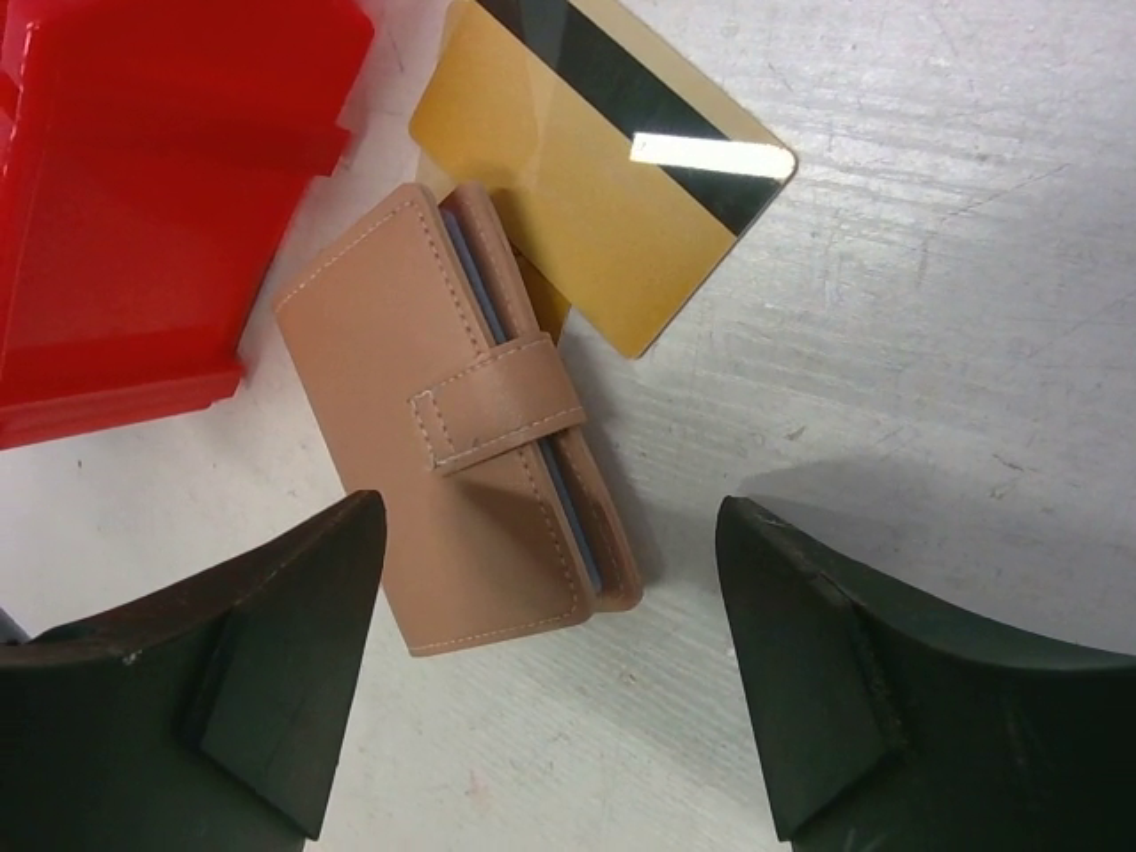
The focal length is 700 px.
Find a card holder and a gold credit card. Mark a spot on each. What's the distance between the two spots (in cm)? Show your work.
Card holder: pixel (432, 409), depth ≈ 16.1 cm
Gold credit card: pixel (625, 169), depth ≈ 14.9 cm
Difference across the image ≈ 6.7 cm
Depth difference = 16.1 - 14.9 = 1.2 cm
Total distance = √(difference across the image² + depth difference²) = √(6.7² + 1.2²) = 6.8 cm
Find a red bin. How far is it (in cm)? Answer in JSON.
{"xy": [167, 134], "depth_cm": 15.1}
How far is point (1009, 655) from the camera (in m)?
0.07
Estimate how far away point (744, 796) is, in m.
0.16
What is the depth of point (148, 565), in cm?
30.4
